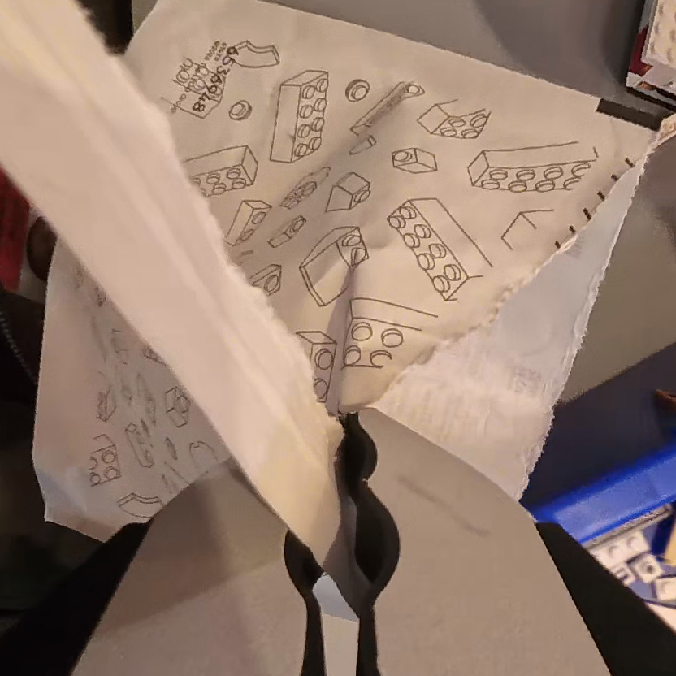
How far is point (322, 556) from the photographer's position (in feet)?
0.328

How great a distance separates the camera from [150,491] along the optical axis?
0.164 metres

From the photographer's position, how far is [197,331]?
0.250 ft

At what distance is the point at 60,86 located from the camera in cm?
6.0

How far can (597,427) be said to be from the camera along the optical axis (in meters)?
0.284
